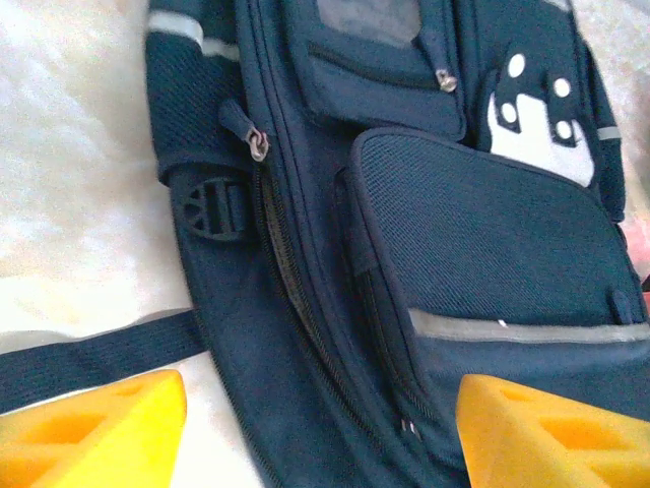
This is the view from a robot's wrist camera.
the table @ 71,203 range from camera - 20.2 centimeters
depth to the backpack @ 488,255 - 19.4 centimeters
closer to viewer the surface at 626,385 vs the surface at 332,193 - The surface at 332,193
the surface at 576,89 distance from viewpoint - 31.2 centimeters
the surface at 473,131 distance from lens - 25.7 centimeters
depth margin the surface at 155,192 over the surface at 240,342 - 4.6 centimeters
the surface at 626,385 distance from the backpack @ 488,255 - 11.1 centimeters
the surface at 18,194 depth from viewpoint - 19.3 centimeters
